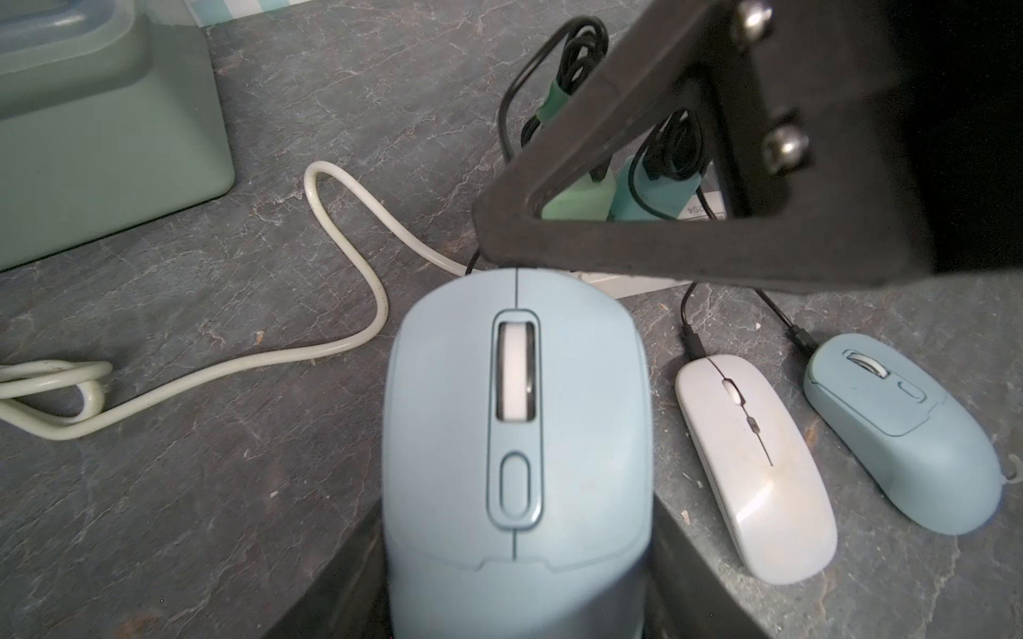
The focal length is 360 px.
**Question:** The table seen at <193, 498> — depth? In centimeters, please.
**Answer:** The table seen at <193, 498> sits about 18.8 cm away.

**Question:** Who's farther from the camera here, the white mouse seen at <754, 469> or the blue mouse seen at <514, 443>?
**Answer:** I'd go with the white mouse.

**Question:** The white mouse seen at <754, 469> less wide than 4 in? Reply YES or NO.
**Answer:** YES

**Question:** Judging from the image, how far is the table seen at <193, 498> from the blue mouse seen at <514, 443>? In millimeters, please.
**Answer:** It comes to 221 mm.

